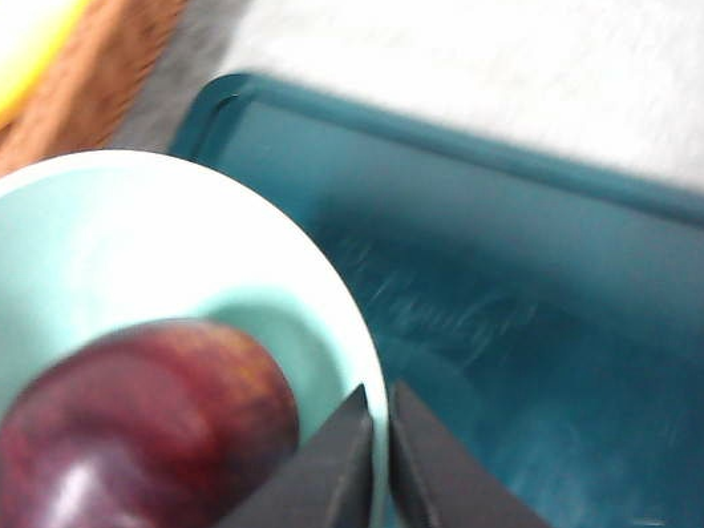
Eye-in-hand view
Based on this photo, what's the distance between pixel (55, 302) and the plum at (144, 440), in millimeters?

~65 millimeters

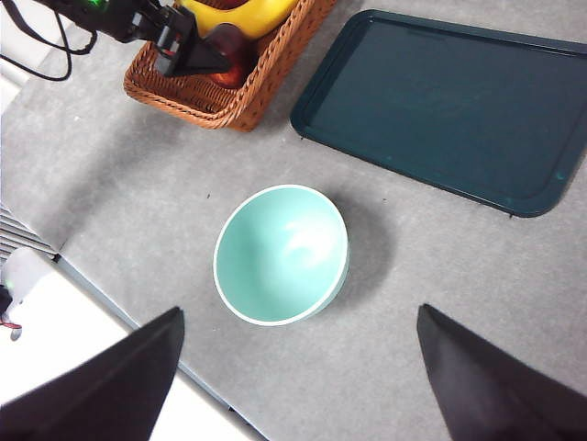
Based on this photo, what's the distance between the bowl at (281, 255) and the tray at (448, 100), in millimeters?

~213 millimeters

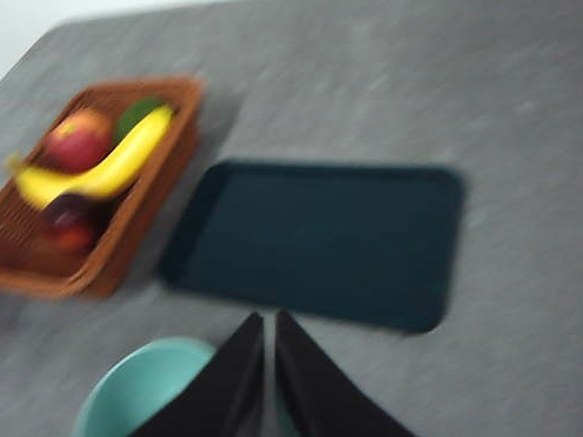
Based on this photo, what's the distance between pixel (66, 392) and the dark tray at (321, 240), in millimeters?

~259 millimeters

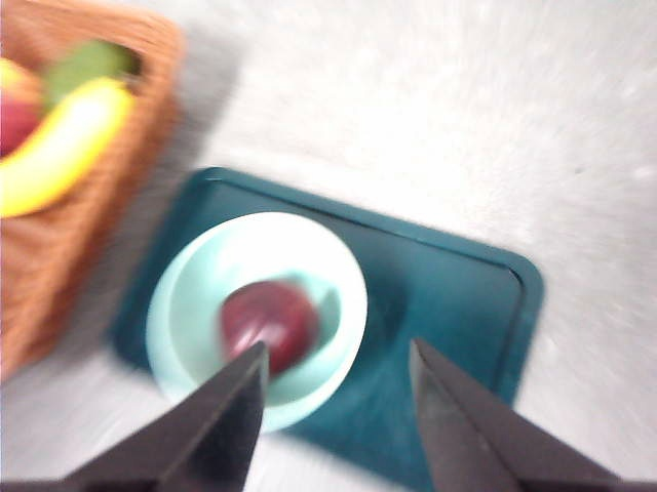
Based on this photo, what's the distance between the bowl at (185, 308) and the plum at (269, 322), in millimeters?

~61 millimeters

